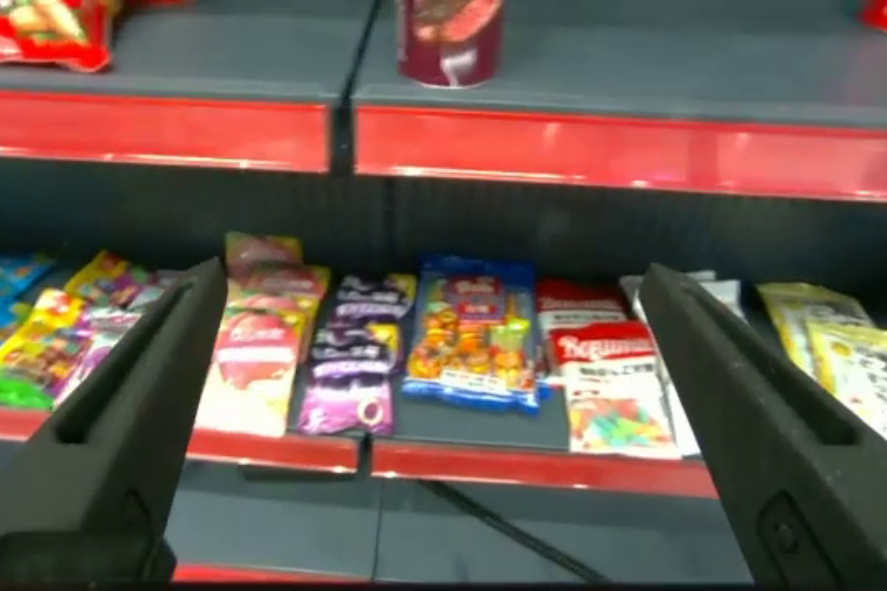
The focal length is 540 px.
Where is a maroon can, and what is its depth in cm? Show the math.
Position in the image: (450, 30)
Endpoints: (398, 44), (500, 44)
Size in the image = 500 - 398 = 102 px
True size ≈ 6.2 cm
Distance = focal length · true size / size in the image = 540 · 6.2 / 102 = 32.8 cm
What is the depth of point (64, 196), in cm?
76.7
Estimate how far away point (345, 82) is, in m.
0.34
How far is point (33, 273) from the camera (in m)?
0.77
